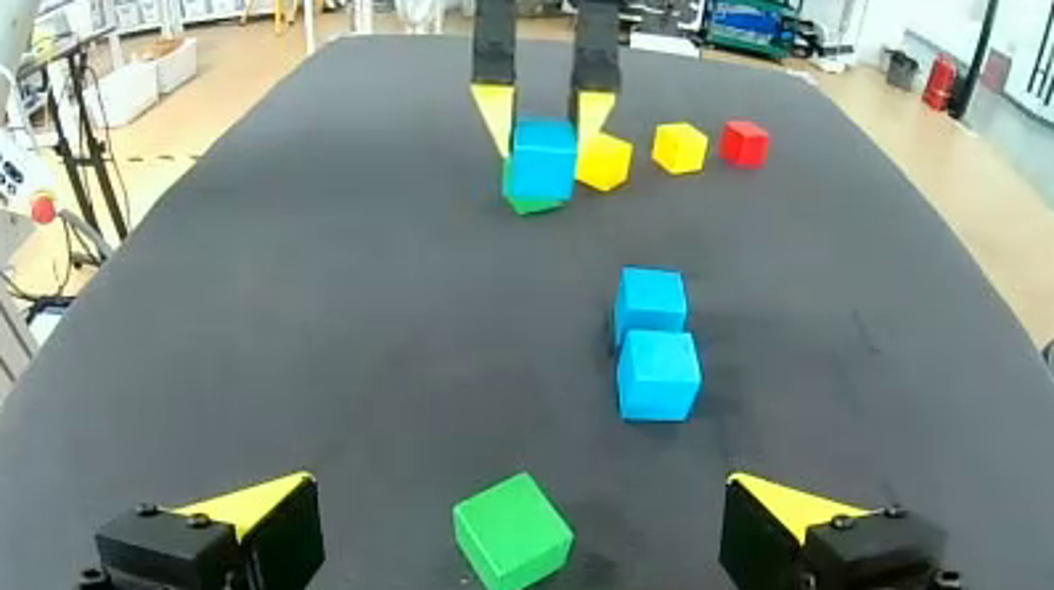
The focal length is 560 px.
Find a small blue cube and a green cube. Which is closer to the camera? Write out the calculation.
Small blue cube: pixel (658, 361), depth ≈ 23.6 cm
Green cube: pixel (509, 530), depth ≈ 17.0 cm
Comparison: 17.0 < 23.6
Closer to the camera: green cube
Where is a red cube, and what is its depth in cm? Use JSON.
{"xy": [745, 146], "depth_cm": 44.7}
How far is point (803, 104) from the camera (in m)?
0.616
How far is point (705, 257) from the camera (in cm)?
34.9
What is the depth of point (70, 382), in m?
0.221
